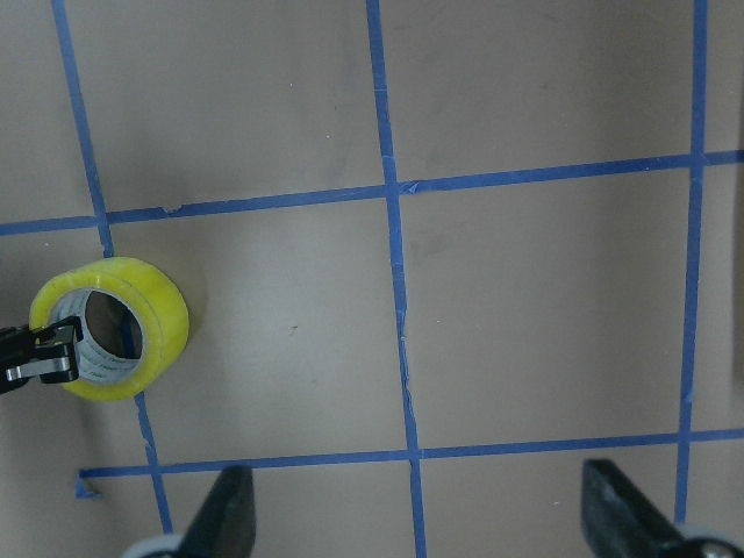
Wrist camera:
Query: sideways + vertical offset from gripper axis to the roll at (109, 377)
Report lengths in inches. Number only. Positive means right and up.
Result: -9.2, -2.0
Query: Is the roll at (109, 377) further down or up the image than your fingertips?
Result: up
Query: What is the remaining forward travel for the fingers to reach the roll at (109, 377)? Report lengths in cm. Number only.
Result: 28.3
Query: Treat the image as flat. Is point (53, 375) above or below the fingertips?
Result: above
